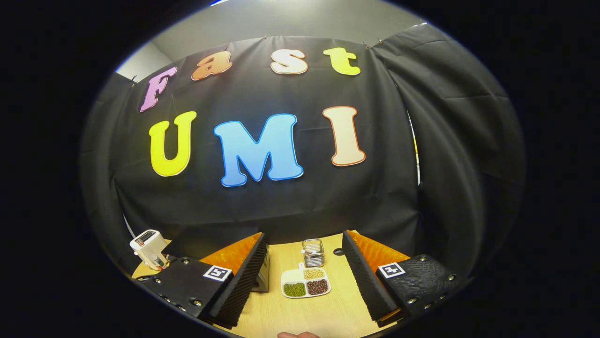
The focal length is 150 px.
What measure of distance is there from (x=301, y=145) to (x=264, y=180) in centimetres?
22.9

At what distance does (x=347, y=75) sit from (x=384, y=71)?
30.2cm

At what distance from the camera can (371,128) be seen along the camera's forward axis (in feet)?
2.214

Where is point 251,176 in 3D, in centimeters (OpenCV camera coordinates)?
(-20.3, 2.0, 60.3)

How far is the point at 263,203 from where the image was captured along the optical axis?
2.038 ft

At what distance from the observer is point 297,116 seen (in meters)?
0.614

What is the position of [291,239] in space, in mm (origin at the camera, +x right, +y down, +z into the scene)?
(-42, 359, 650)

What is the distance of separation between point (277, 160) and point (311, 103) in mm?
335

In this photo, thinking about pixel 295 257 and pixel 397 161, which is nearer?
pixel 295 257

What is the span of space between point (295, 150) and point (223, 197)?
391 millimetres

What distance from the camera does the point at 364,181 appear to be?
0.689m

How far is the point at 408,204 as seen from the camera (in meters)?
0.694

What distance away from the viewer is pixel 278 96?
0.591m

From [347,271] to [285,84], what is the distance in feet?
3.023

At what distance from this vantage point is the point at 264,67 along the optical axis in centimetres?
56.3

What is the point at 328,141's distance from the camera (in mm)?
646

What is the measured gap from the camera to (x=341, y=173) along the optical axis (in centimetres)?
66.6

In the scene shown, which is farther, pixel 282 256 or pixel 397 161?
pixel 397 161

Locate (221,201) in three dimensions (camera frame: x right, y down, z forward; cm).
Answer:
(-34.9, 14.4, 58.8)

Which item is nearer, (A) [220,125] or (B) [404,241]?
(A) [220,125]

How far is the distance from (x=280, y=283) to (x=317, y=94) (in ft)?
2.960
